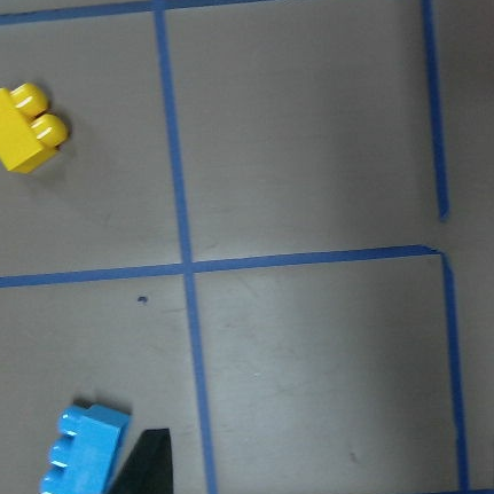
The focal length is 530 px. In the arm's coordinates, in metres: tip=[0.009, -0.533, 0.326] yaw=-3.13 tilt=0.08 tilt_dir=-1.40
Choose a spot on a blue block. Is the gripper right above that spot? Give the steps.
Blue block: pixel (83, 455)
Going straight down, the gripper lands at: (317, 294)
Gap right in the image: about -0.220 m
Gap up in the image: about -0.141 m
Image right, in the arm's axes = (cos(yaw), sin(yaw)) = (cos(-3.13), sin(-3.13)) = (-1.000, -0.012)
Image up, in the arm's axes = (-sin(yaw), cos(yaw)) = (0.012, -1.000)
Move = gap right * image right + gap up * image up = -0.220 * (-1.000, -0.012) + (-0.141) * (0.012, -1.000) = (0.218, 0.144) m
New position = tip + move = (0.009, -0.533) + (0.218, 0.144) = (0.227, -0.389) m
Distance to move = sqrt(0.218^2 + 0.144^2) = 0.261 m
Lined up (within 0.02 m)? 0.261 >= 0.02, so no
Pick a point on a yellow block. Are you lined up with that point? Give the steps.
Yellow block: pixel (24, 140)
Going straight down, the gripper lands at: (317, 294)
Gap right in the image: about -0.250 m
Gap up in the image: about 0.144 m
Image right, in the arm's axes = (cos(yaw), sin(yaw)) = (cos(-3.13), sin(-3.13)) = (-1.000, -0.012)
Image up, in the arm's axes = (-sin(yaw), cos(yaw)) = (0.012, -1.000)
Move = gap right * image right + gap up * image up = -0.250 * (-1.000, -0.012) + 0.144 * (0.012, -1.000) = (0.252, -0.141) m
New position = tip + move = (0.009, -0.533) + (0.252, -0.141) = (0.261, -0.674) m
Distance to move = sqrt(0.252^2 + (-0.141)^2) = 0.289 m
Lined up (within 0.02 m)? 0.289 >= 0.02, so no
